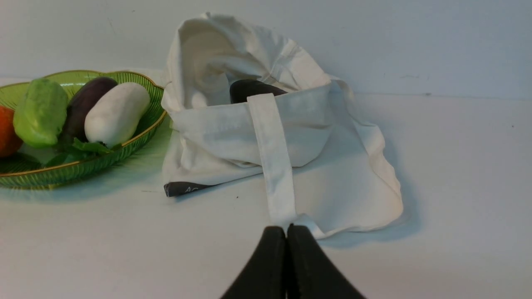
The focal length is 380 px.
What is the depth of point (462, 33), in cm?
49.6
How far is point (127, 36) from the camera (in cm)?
54.9
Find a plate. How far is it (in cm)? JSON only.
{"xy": [25, 173], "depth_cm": 32.7}
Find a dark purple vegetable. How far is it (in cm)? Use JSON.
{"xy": [97, 87], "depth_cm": 44.0}
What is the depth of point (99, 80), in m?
0.453
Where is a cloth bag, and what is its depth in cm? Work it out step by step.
Pixel: (241, 140)
Edges: (163, 96), (384, 158)
Apparent span = √((384 − 163)² + (158 − 96)²) = 230 px
True span ≈ 24.4 cm
Depth = focal length × true span / apparent span = 380 × 24.4 / 230 = 40.3 cm
